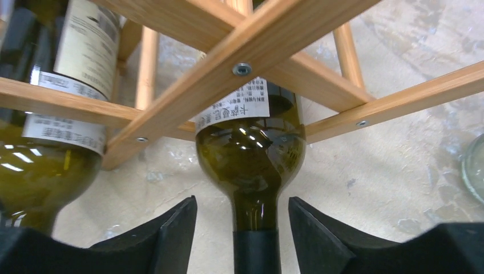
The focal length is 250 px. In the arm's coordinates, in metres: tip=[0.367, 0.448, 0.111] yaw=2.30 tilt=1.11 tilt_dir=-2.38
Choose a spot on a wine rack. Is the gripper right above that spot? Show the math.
Wine rack: pixel (261, 40)
Spot straight below the gripper: (242, 201)
Error right in the image ≈ 0.012 m
Error up in the image ≈ 0.044 m
Image right, in the arm's axes = (cos(yaw), sin(yaw)) = (cos(2.30), sin(2.30)) = (-0.666, 0.746)
Image up, in the arm's axes = (-sin(yaw), cos(yaw)) = (-0.746, -0.666)
Move = error right * image right + error up * image up = 0.012 * (-0.666, 0.746) + 0.044 * (-0.746, -0.666) = (-0.041, -0.020) m
New position = tip + move = (0.367, 0.448) + (-0.041, -0.020) = (0.326, 0.428) m
Length of the move = sqrt((-0.041)^2 + (-0.020)^2) = 0.046 m
Lined up (within 0.02 m)? 0.046 >= 0.02, so no
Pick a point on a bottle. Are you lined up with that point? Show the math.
Bottle: pixel (61, 39)
Spot straight below the gripper: (242, 201)
Error right in the image ≈ -0.127 m
Error up in the image ≈ 0.110 m
Image right, in the arm's axes = (cos(yaw), sin(yaw)) = (cos(2.30), sin(2.30)) = (-0.666, 0.746)
Image up, in the arm's axes = (-sin(yaw), cos(yaw)) = (-0.746, -0.666)
Move = error right * image right + error up * image up = -0.127 * (-0.666, 0.746) + 0.110 * (-0.746, -0.666) = (0.003, -0.168) m
New position = tip + move = (0.367, 0.448) + (0.003, -0.168) = (0.370, 0.280) m
Length of the move = sqrt(0.003^2 + (-0.168)^2) = 0.168 m
Lined up (within 0.02 m)? 0.168 >= 0.02, so no
